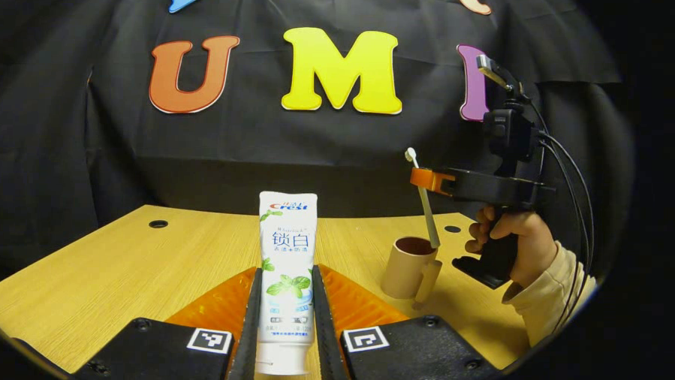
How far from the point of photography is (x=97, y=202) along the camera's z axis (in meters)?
0.476

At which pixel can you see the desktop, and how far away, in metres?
[112, 270], 0.263 metres

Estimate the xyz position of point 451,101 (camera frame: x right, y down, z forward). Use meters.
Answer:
(0.390, -0.310, 0.675)

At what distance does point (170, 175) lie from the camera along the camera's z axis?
1.870 feet

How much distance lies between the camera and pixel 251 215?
0.663 metres

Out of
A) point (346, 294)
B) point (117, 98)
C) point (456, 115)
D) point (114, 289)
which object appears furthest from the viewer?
point (456, 115)

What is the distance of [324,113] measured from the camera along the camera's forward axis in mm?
626

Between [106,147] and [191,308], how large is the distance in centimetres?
76.8

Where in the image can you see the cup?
(409, 266)

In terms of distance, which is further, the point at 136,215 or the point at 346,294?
the point at 136,215

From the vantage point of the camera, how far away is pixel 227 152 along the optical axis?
59.0 centimetres

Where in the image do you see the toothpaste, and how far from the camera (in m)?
(287, 270), 0.123 m

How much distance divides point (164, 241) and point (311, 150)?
459 millimetres

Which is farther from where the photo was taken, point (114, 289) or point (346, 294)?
point (114, 289)

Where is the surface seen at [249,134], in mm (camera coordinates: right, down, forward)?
(-232, -168, 596)

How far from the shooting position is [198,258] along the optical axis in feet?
1.292

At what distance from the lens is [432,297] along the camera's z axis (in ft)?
1.169

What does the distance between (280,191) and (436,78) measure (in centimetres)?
63.7

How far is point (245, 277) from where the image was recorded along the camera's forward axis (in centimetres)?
12.5

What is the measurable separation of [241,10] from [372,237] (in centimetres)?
85.0
